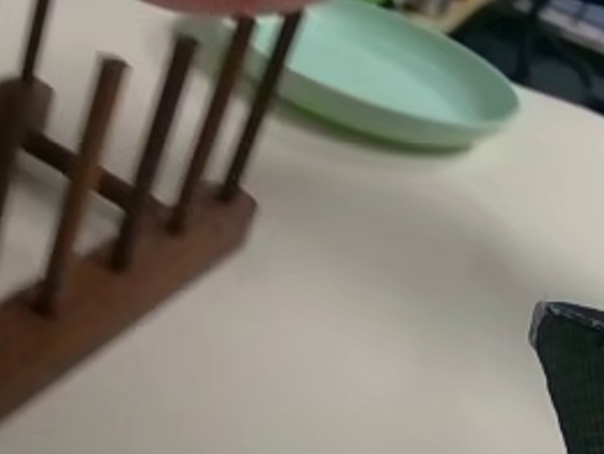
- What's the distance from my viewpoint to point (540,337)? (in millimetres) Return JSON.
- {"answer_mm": 109}
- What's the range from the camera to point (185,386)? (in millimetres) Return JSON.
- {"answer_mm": 267}
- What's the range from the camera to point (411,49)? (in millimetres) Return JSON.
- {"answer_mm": 637}
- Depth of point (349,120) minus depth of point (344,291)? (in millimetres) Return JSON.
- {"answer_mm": 143}
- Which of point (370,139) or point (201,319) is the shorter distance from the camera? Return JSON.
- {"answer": "point (201,319)"}
